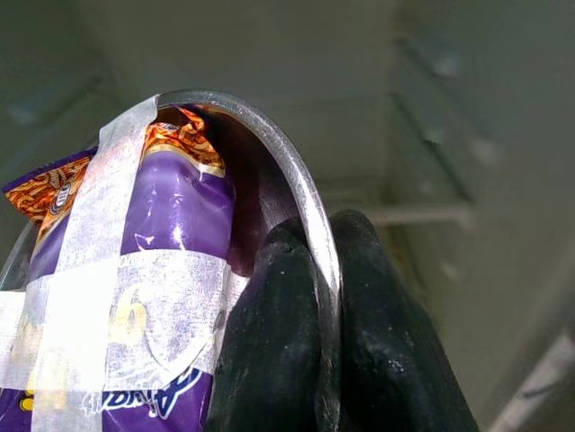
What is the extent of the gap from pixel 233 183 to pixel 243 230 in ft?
0.055

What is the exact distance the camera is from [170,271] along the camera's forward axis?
96mm

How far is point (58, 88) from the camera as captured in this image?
352 mm

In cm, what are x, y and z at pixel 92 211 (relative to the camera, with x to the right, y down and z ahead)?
(-6.0, 0.0, 11.1)

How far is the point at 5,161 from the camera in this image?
29.4 cm

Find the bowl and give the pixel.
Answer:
(269, 172)

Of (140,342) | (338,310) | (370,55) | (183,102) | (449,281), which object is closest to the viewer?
(338,310)

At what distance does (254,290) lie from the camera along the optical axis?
7.0cm

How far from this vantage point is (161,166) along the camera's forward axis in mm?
108

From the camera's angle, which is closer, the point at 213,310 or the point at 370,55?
the point at 213,310

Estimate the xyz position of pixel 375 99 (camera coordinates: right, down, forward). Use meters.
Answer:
(0.110, -0.140, 0.447)

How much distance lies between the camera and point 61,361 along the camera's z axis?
95 millimetres

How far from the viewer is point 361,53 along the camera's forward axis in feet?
1.366

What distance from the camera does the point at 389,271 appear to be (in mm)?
68

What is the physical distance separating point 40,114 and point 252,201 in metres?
0.312

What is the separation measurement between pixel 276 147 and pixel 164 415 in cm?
7.1

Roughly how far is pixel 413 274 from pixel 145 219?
372mm

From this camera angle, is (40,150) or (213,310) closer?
(213,310)
